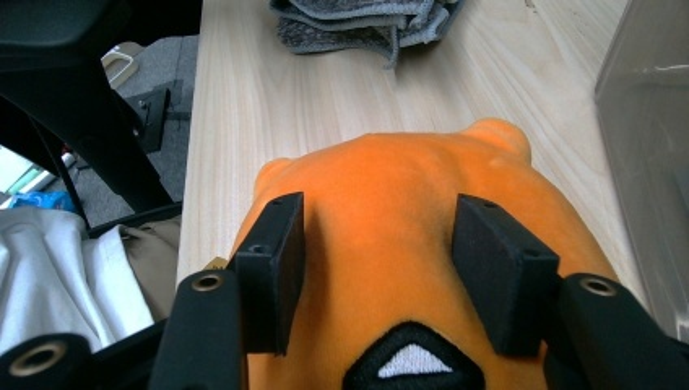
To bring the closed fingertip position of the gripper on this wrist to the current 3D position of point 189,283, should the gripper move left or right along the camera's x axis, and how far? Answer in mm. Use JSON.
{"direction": "left", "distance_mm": 37}

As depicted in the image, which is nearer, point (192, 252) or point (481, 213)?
point (481, 213)

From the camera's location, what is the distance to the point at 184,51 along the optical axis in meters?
1.509

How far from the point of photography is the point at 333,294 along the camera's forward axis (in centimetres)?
8.1

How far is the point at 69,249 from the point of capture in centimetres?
28.6

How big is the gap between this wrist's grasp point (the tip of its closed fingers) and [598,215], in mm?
130

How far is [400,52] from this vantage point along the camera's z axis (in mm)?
258

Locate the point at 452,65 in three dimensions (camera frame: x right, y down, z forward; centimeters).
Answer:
(7.4, -8.9, 24.1)

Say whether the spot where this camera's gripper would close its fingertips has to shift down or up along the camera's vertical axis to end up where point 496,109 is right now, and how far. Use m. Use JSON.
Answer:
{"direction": "up", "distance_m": 0.059}

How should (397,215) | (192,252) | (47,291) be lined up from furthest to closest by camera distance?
(47,291)
(192,252)
(397,215)

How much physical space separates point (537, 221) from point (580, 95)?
0.160 metres

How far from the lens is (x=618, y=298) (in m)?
0.061

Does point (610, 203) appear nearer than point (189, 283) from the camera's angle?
No

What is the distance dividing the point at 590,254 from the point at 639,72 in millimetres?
127

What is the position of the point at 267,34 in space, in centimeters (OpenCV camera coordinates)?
(-6.5, -13.5, 29.7)

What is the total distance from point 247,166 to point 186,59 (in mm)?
1495

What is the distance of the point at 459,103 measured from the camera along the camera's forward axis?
22.4cm

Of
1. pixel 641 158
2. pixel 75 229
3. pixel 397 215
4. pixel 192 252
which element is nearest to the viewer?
pixel 397 215

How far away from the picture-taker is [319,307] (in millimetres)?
82

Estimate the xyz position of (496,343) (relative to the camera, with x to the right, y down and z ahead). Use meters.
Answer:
(0.032, 0.031, 0.073)

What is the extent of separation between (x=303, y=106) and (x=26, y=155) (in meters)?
1.044

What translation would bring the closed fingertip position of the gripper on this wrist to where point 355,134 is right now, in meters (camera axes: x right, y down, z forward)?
(-0.002, -0.045, 0.113)

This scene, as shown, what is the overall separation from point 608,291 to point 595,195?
14.0cm

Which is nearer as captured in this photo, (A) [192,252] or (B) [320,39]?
(A) [192,252]

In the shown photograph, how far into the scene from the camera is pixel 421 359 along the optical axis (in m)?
0.069

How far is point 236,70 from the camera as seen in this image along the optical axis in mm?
280

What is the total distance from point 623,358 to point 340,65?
24.7 centimetres
